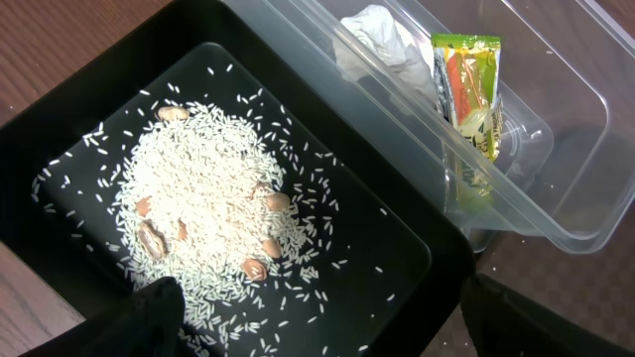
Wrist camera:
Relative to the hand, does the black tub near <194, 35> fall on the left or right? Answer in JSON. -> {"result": "left"}
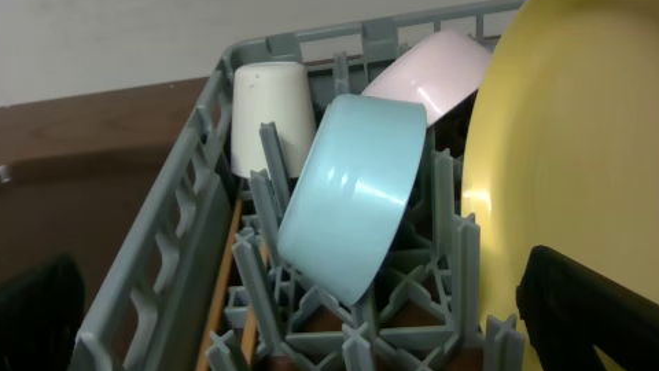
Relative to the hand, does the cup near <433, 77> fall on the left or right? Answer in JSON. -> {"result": "right"}
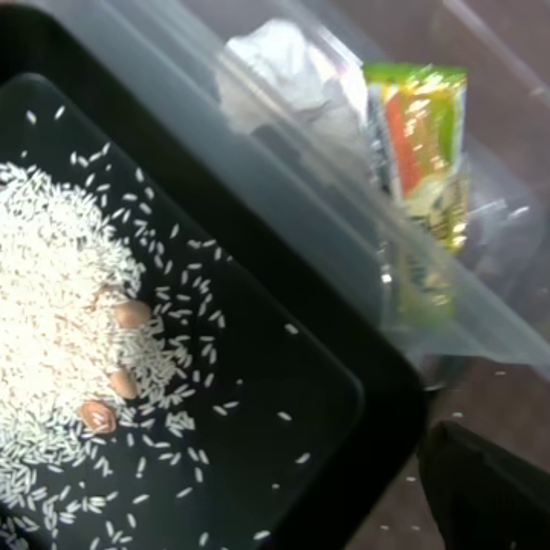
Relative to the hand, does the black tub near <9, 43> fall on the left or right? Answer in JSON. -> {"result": "left"}
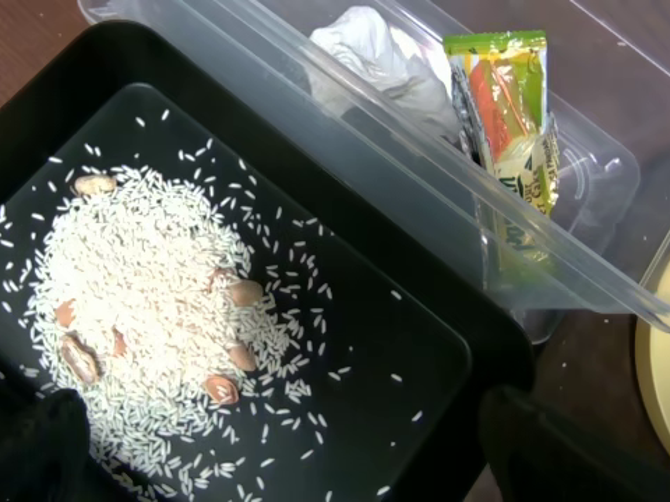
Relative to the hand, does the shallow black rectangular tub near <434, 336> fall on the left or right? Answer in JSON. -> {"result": "right"}
